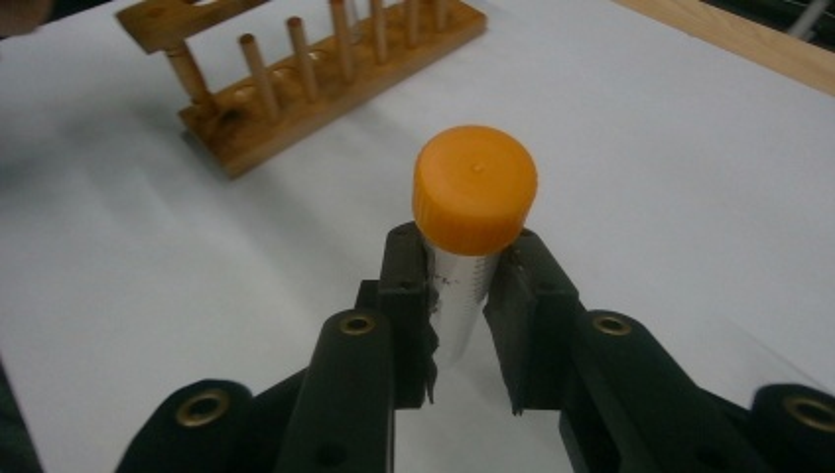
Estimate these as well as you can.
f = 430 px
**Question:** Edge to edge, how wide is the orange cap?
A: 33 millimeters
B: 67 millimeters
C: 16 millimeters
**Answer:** C

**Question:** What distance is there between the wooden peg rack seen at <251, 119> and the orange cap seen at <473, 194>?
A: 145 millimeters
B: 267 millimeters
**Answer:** B

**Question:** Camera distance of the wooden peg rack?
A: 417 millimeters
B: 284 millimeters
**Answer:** B

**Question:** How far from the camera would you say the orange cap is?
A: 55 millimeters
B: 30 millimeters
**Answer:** A

